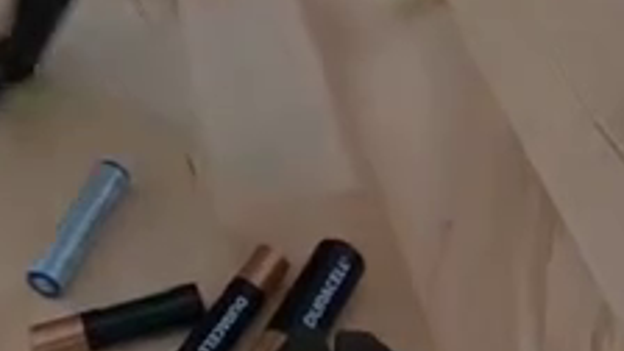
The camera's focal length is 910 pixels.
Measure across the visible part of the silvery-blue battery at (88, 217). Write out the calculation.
Real size ≈ 4.3 cm
Edge pixels: (39, 293), (121, 167)
Size in pixels = √((121 - 39)² + (293 - 167)²) = 150 px
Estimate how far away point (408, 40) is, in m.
0.30
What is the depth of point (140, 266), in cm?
24.4
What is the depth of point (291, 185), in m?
0.26
